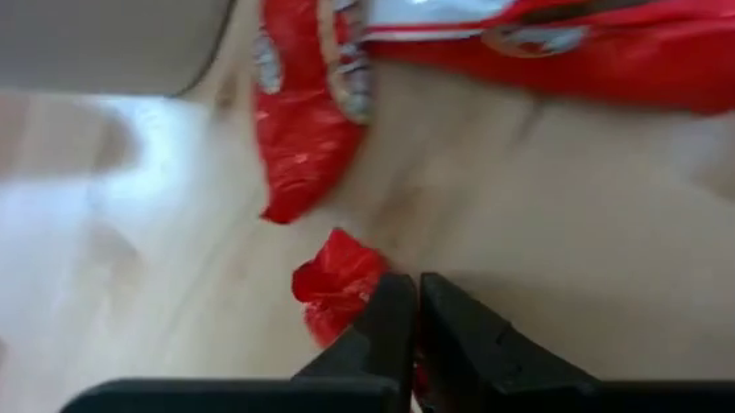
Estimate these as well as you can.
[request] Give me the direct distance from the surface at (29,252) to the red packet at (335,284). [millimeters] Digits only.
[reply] 159
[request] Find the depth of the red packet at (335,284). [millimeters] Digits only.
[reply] 115
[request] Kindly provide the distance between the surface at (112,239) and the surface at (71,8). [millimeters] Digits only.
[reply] 97
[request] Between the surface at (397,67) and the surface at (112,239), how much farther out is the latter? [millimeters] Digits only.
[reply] 55
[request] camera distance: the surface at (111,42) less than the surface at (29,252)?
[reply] yes
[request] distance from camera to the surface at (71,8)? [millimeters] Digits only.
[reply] 93
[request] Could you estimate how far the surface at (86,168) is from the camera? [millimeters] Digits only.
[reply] 168
